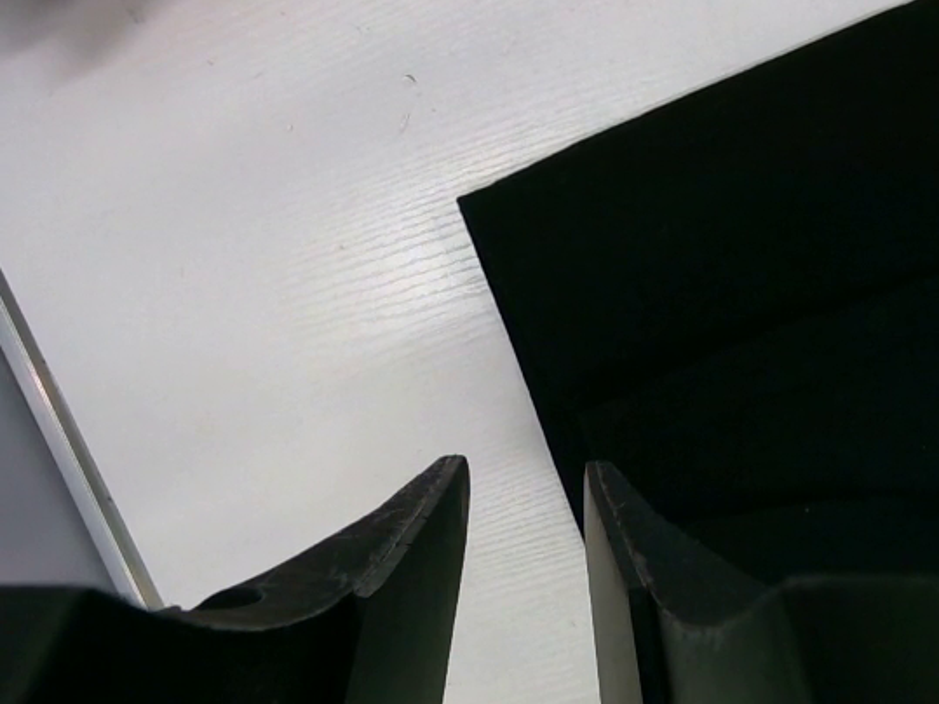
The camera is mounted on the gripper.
The black cloth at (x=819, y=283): left or right of the hand? -> Right, no doubt.
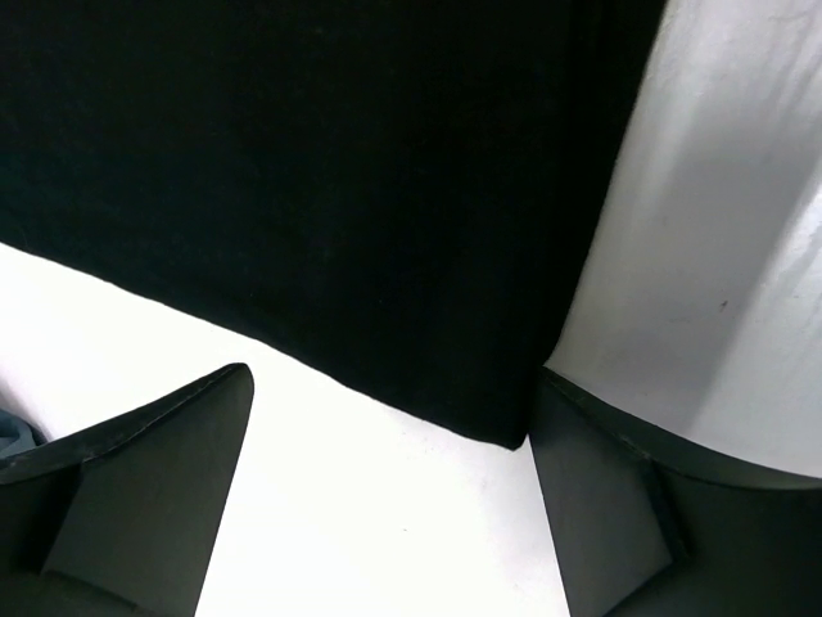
The black cloth at (x=335, y=180): left or right of the hand? -> Left, no doubt.
